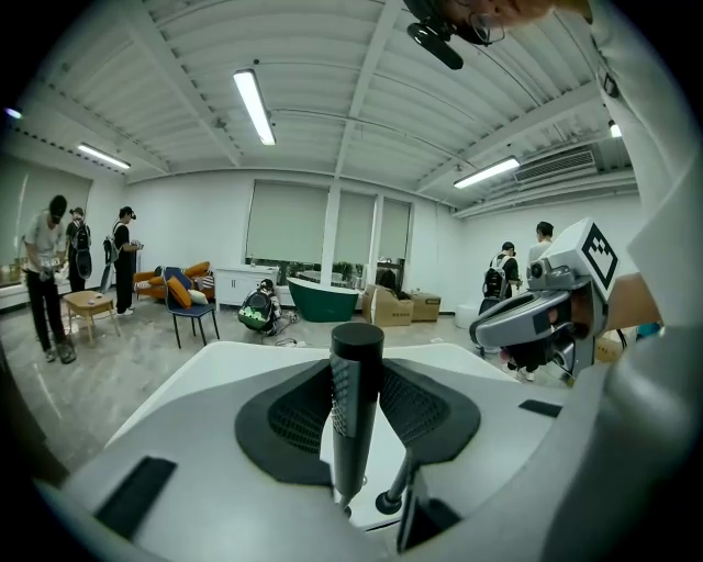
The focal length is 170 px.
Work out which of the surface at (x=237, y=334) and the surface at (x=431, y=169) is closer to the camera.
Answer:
surface at (x=237, y=334)
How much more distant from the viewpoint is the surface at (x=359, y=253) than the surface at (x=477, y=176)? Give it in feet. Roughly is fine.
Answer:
5
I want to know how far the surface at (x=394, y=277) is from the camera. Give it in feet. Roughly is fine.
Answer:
12
